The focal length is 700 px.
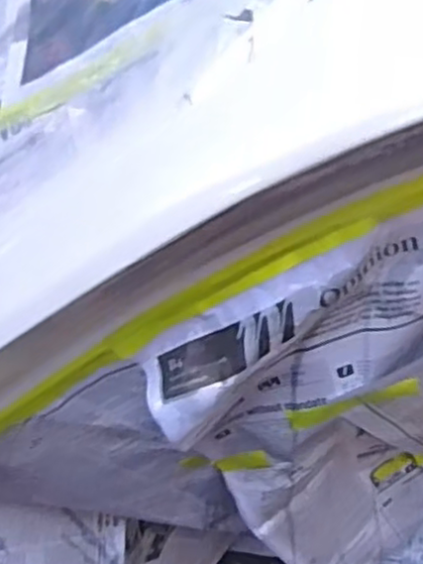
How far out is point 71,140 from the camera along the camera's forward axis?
1.236 ft

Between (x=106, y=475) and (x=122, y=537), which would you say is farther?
(x=122, y=537)

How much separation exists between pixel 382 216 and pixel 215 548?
28.36 inches

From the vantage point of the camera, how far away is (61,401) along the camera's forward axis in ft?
1.39

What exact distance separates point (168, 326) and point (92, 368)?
0.178ft

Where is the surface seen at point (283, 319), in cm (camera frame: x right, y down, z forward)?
(3.8, 2.0, 36.8)

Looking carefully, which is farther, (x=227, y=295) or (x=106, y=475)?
(x=106, y=475)

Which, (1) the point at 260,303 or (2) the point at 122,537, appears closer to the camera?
(1) the point at 260,303

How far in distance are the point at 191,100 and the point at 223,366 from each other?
136mm

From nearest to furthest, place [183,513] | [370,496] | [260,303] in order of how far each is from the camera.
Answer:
1. [260,303]
2. [183,513]
3. [370,496]

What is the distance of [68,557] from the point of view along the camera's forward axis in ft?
2.15

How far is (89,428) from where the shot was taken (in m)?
0.46

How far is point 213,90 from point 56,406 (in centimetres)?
20.8

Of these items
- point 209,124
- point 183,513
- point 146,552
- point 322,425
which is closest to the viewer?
point 209,124

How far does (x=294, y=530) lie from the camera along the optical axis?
0.59 metres

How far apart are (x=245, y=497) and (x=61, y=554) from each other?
227 mm

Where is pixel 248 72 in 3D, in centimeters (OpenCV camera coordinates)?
(1.7, -9.4, 33.5)

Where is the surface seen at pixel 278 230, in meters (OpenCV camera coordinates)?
(0.033, -0.024, 0.347)

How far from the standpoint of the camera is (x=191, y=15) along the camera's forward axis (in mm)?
373

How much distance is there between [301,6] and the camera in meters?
0.34

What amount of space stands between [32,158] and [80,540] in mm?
424

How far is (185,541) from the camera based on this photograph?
2.876 feet

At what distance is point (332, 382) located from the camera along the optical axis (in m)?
0.44
